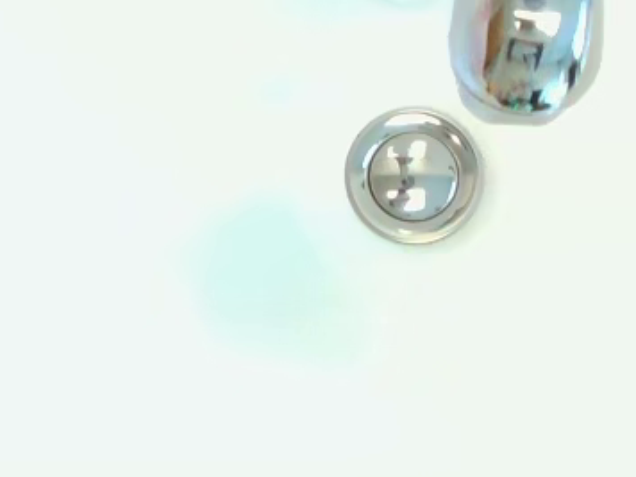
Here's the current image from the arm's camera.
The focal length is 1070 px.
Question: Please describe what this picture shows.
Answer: The picture shows a bright, whitish surface with a round, shiny metal fitting and part of a rounded, reflective metal object near the upper right corner.

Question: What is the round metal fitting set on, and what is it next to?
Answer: The round metal fitting is on a whitish surface, next to a larger rounded chrome object.

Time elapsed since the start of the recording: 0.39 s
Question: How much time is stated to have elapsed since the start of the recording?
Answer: The stated elapsed time is 0.39 s.

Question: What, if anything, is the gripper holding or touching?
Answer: Nothing visible

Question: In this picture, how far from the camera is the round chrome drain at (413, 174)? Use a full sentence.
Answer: The depth at the round chrome drain at (413, 174) is 48.3cm.

